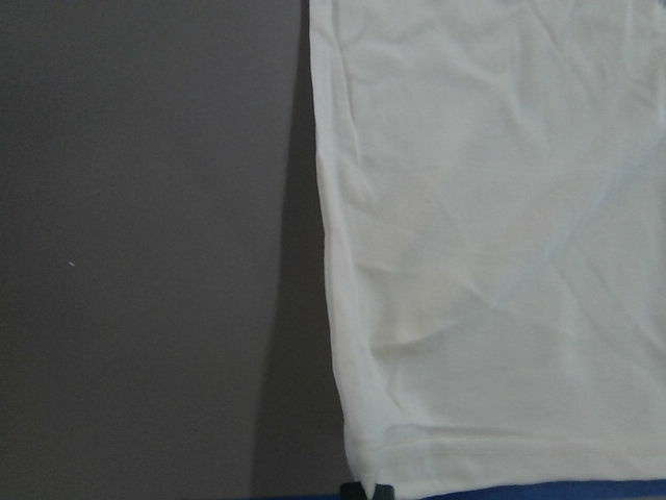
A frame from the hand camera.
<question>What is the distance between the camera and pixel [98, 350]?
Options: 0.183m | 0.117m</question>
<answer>0.183m</answer>
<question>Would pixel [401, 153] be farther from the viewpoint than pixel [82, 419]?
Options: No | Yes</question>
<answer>Yes</answer>
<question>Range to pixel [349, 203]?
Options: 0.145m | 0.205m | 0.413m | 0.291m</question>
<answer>0.205m</answer>
